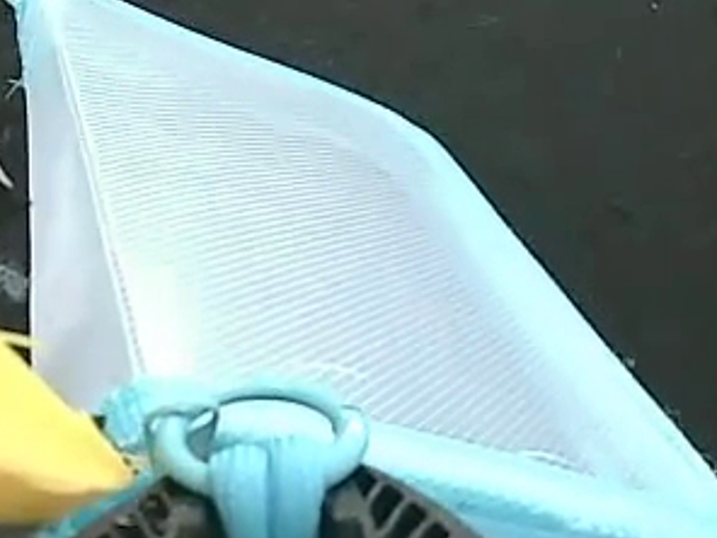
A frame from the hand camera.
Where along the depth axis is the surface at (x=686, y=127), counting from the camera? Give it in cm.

approximately 40.1 cm

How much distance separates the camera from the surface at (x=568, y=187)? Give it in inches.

approximately 14.4 in

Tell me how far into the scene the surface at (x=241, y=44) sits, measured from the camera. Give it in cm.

approximately 36.5 cm

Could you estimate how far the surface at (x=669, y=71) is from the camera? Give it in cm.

approximately 41.7 cm

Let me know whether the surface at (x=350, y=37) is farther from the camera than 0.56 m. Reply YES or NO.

NO

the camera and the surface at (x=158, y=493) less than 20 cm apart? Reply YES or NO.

YES

